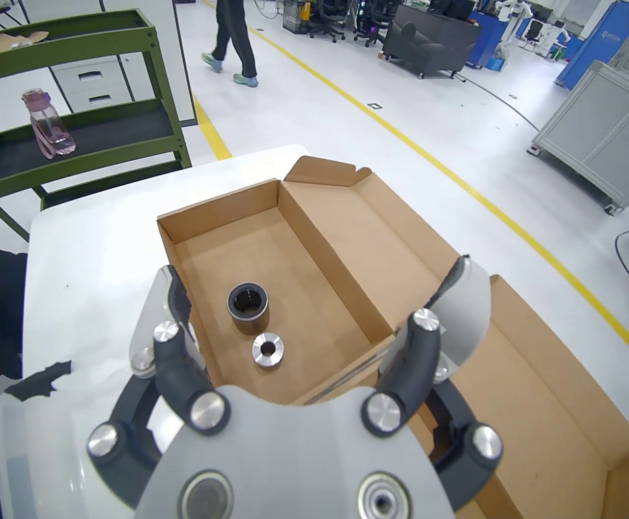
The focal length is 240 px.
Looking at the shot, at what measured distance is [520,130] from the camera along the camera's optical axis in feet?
6.938

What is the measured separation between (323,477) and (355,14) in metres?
4.830

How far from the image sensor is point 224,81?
2.125 metres

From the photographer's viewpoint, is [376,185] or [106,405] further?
[376,185]

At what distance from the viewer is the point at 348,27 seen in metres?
3.524

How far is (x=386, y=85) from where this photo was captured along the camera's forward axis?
2406 mm

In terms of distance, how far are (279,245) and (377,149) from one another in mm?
1540

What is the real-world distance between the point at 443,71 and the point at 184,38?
3369 millimetres

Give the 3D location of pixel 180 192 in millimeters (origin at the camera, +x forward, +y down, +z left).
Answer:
(477, -112, 257)

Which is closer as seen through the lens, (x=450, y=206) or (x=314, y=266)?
(x=314, y=266)

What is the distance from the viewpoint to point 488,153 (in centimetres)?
179.6

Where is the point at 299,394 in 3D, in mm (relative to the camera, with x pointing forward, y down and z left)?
(293, 188, 9)

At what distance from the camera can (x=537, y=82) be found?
3.234m

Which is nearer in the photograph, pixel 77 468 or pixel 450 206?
pixel 77 468

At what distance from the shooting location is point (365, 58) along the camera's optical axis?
113.60 inches

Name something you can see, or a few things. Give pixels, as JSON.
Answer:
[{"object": "blue panel", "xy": [599, 44]}]

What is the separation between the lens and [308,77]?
232.5cm

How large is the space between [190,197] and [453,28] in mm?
3395
